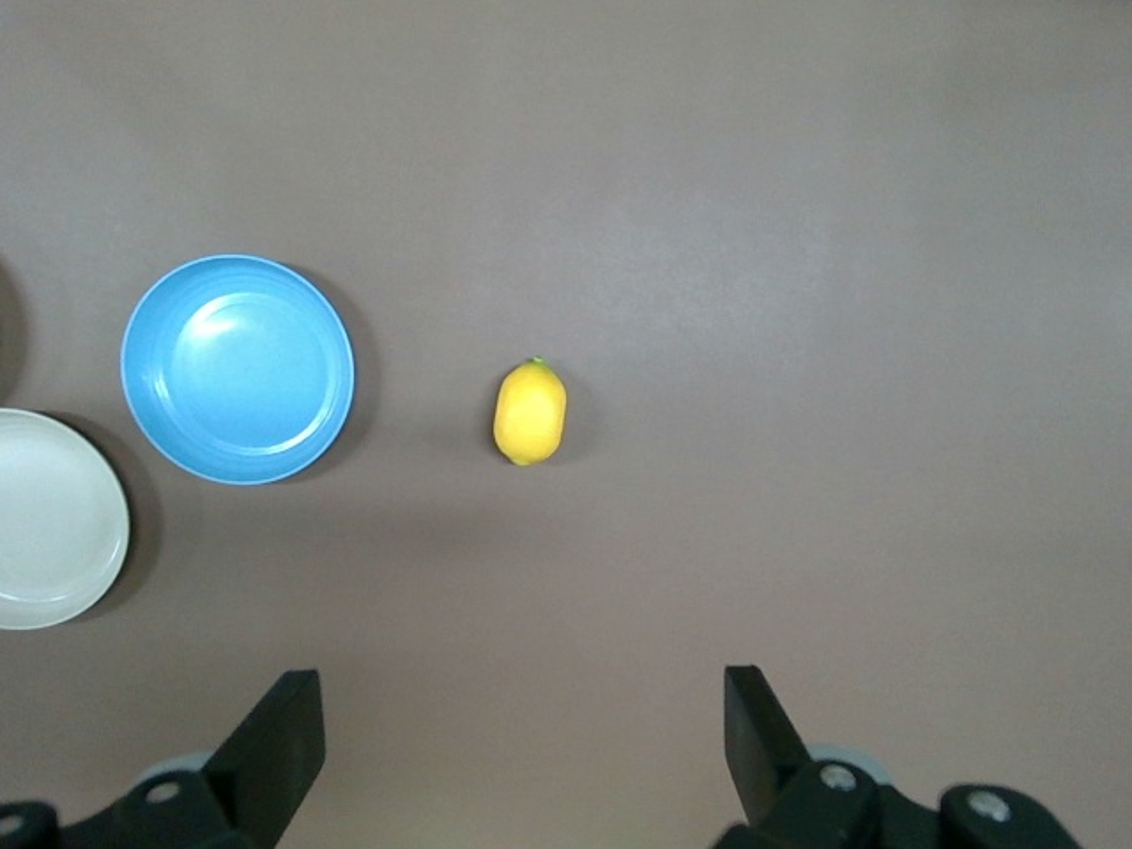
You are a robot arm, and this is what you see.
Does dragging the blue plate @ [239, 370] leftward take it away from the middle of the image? Yes
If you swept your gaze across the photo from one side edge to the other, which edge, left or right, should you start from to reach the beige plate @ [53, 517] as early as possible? Left
